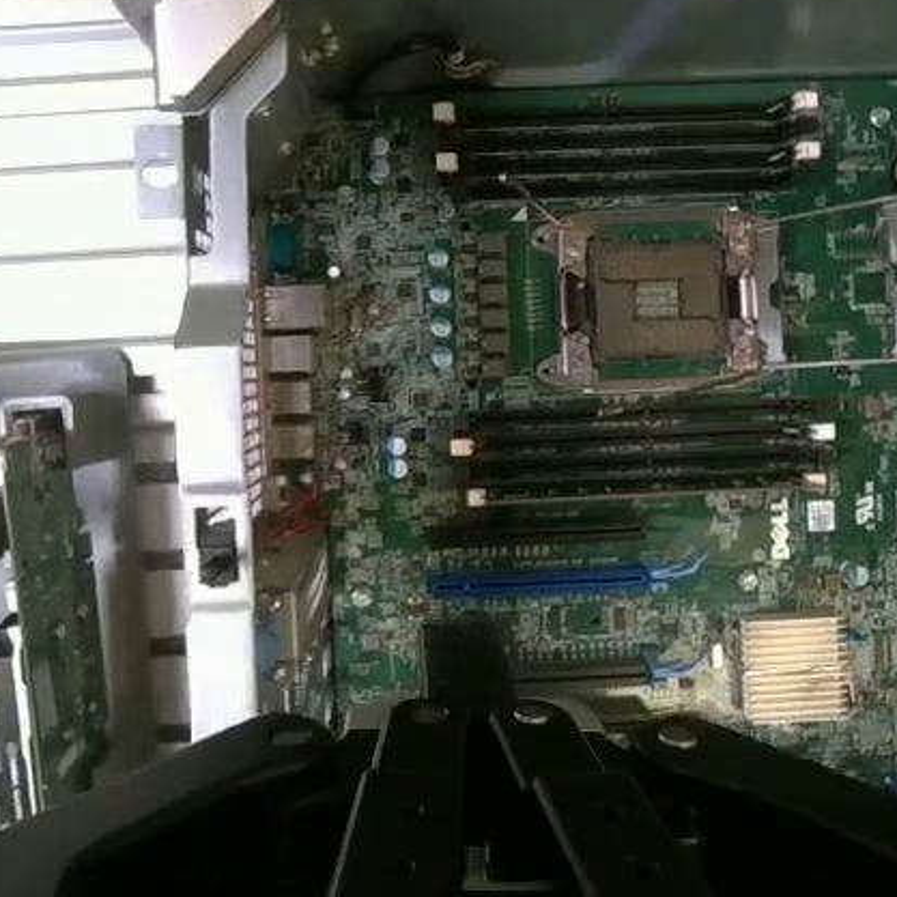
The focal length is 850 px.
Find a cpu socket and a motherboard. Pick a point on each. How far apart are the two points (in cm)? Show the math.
Cpu socket: pixel (663, 289), depth ~ 35.4 cm
Motherboard: pixel (629, 358), depth ~ 35.3 cm
Difference in the image plane ~ 3.2 cm
Depth difference = 35.4 - 35.3 = 0.1 cm
Total distance = sqrt(difference in the image plane**2 + depth difference**2) = sqrt(3.2**2 + 0.1**2) = 3.2 cm
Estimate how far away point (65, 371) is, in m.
0.375
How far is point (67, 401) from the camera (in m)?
0.334
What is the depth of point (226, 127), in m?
0.221
